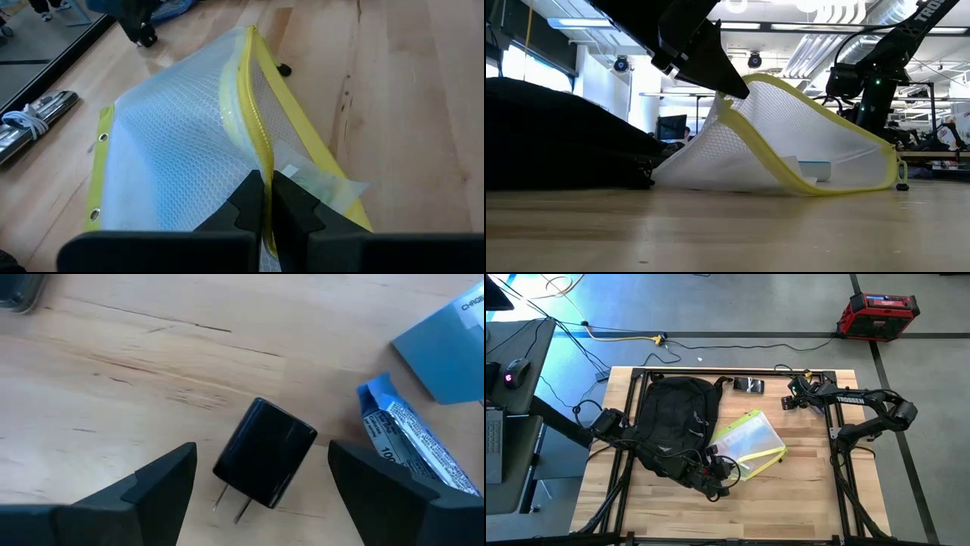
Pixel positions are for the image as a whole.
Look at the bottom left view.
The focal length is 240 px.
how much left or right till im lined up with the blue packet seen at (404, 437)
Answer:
right: 6.1 cm
